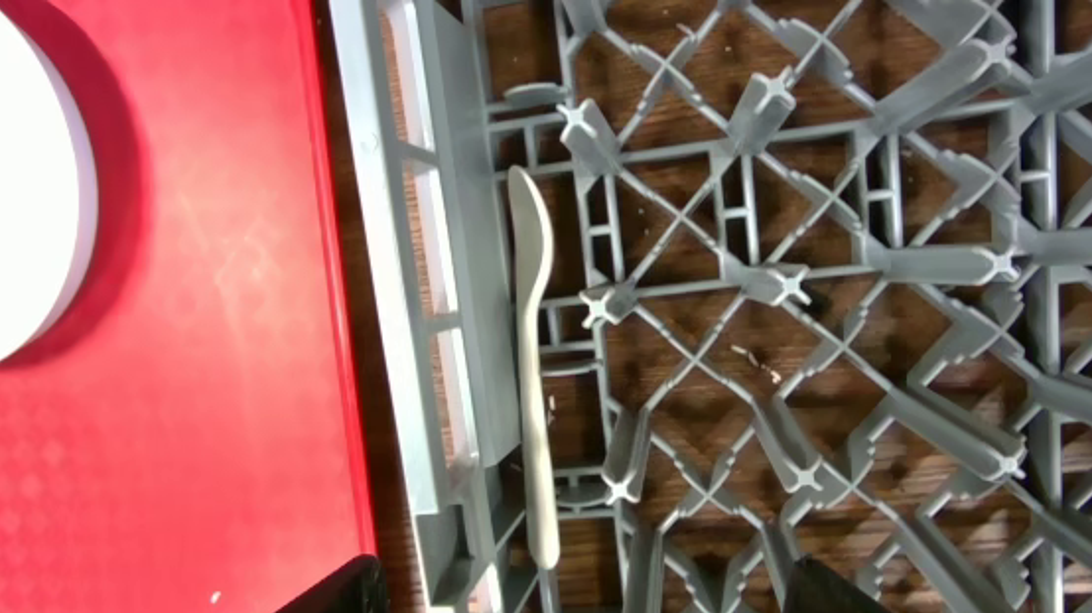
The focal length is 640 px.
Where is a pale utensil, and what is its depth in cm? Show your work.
Pixel: (533, 355)
Endpoints: (529, 175), (549, 571)
Size in the image = √((549 - 529)² + (571 - 175)²) = 397 px
Real size ≈ 15.8 cm
Depth = focal length · real size / size in the image = 640 · 15.8 / 397 = 25.5 cm
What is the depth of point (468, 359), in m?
0.220
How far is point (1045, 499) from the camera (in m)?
0.249
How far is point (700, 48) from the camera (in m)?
0.249
